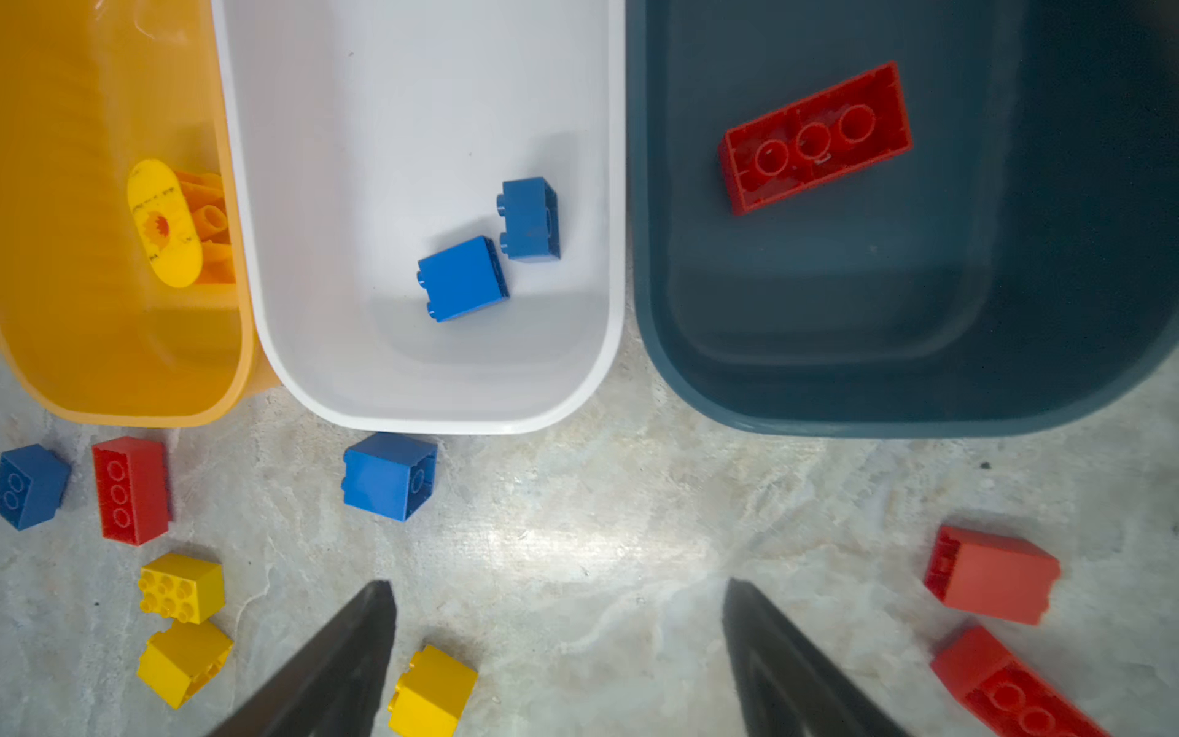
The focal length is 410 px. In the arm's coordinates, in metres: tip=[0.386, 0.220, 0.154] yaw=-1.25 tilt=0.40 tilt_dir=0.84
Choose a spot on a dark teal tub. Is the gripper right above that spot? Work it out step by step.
Dark teal tub: pixel (956, 268)
Going straight down, the gripper lands at: (605, 432)
Gap right in the image ~ 0.155 m
Gap up in the image ~ 0.079 m
Image right, in the arm's axes = (cos(yaw), sin(yaw)) = (cos(-1.25), sin(-1.25)) = (0.315, -0.949)
Image up, in the arm's axes = (-sin(yaw), cos(yaw)) = (0.949, 0.315)
Move = gap right * image right + gap up * image up = 0.155 * (0.315, -0.949) + 0.079 * (0.949, 0.315) = (0.124, -0.122) m
Target = tip + move = (0.386, 0.220) + (0.124, -0.122) = (0.510, 0.098) m
Distance to move = sqrt(0.124**2 + (-0.122)**2) = 0.174 m
Lined up (within 0.02 m)? 0.174 >= 0.02, so no
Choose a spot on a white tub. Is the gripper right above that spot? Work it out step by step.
White tub: pixel (414, 96)
Going straight down, the gripper lands at: (605, 432)
Gap right in the image ~ -0.100 m
Gap up in the image ~ 0.168 m
Image right, in the arm's axes = (cos(yaw), sin(yaw)) = (cos(-1.25), sin(-1.25)) = (0.315, -0.949)
Image up, in the arm's axes = (-sin(yaw), cos(yaw)) = (0.949, 0.315)
Move = gap right * image right + gap up * image up = -0.100 * (0.315, -0.949) + 0.168 * (0.949, 0.315) = (0.128, 0.148) m
Target = tip + move = (0.386, 0.220) + (0.128, 0.148) = (0.514, 0.368) m
Distance to move = sqrt(0.128**2 + 0.148**2) = 0.196 m
Lined up (within 0.02 m)? 0.196 >= 0.02, so no
